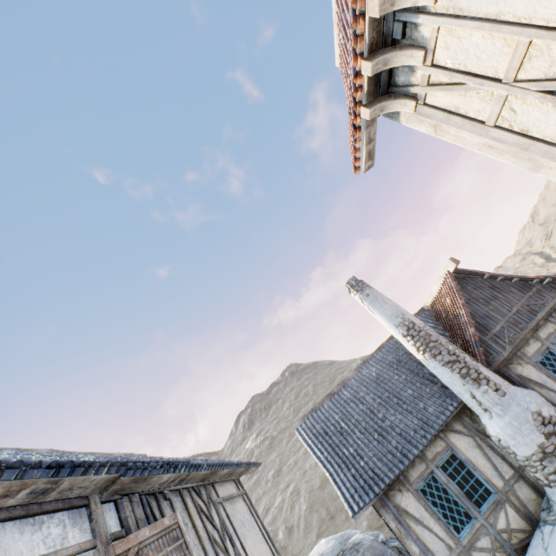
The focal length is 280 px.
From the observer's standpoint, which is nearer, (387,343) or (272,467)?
(387,343)

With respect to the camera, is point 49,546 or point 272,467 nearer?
point 49,546

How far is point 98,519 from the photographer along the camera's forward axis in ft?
11.3

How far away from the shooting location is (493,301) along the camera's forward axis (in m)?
9.39

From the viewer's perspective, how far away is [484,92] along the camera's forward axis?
297 cm

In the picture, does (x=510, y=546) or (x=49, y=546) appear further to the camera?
(x=510, y=546)

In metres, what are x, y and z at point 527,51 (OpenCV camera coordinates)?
(2.25, -2.04, 2.51)

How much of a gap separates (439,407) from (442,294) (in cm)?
418

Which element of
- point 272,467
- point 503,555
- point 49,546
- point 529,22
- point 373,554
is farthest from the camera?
point 272,467

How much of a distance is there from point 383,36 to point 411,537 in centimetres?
1062

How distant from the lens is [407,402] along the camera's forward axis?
930cm

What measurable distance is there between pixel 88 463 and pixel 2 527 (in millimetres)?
729

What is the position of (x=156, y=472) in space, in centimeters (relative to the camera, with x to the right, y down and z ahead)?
(-182, 292, 418)

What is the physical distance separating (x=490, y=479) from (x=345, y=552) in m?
5.01

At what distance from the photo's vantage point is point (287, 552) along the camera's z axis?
3256 centimetres

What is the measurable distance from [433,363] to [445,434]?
2086 mm

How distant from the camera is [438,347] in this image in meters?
8.48

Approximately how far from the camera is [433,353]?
8.50m

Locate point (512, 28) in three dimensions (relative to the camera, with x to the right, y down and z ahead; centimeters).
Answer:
(207, -220, 245)

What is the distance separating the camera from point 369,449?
8586 mm

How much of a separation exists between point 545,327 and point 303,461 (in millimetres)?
56091

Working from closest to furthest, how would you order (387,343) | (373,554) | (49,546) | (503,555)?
(49,546) → (503,555) → (373,554) → (387,343)

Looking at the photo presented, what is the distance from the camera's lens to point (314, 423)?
10.6 m
